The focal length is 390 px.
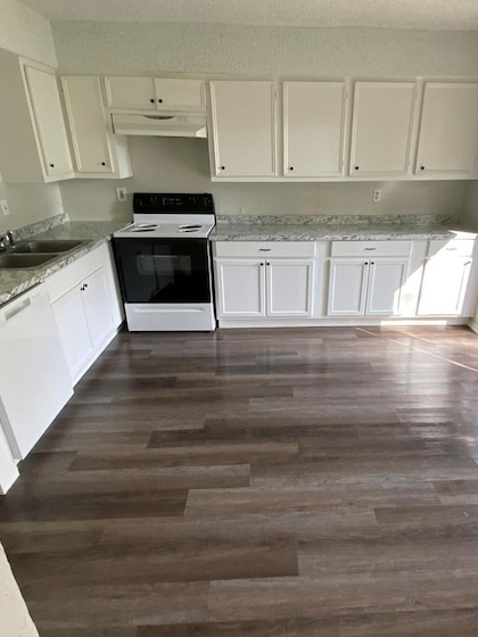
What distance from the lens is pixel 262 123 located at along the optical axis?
10.6ft

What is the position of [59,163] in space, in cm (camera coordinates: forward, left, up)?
(327, 136, 121)

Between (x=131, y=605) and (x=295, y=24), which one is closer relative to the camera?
(x=131, y=605)

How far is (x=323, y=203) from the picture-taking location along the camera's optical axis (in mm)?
3688

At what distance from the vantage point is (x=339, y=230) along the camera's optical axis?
3538 millimetres

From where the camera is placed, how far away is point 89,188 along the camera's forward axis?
150 inches

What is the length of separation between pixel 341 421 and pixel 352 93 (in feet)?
8.50

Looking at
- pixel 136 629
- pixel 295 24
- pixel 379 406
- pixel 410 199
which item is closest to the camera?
pixel 136 629

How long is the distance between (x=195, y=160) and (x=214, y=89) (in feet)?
2.13

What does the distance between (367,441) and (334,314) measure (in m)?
1.56

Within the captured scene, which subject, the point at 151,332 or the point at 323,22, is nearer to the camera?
the point at 323,22

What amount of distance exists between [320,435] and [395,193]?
8.26ft

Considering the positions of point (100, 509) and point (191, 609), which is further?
point (100, 509)

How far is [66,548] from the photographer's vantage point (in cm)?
175

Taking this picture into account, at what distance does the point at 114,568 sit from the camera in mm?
1646

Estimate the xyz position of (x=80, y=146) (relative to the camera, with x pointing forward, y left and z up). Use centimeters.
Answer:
(342, 126, 142)

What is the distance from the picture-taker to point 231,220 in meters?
3.78

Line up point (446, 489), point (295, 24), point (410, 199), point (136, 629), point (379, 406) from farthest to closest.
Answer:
1. point (410, 199)
2. point (295, 24)
3. point (379, 406)
4. point (446, 489)
5. point (136, 629)

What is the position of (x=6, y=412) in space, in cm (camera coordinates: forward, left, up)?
(207, 110, -45)

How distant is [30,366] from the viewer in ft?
7.44

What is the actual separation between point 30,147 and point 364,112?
2564 mm

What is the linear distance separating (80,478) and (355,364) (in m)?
1.97

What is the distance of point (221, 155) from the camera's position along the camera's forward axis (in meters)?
3.34
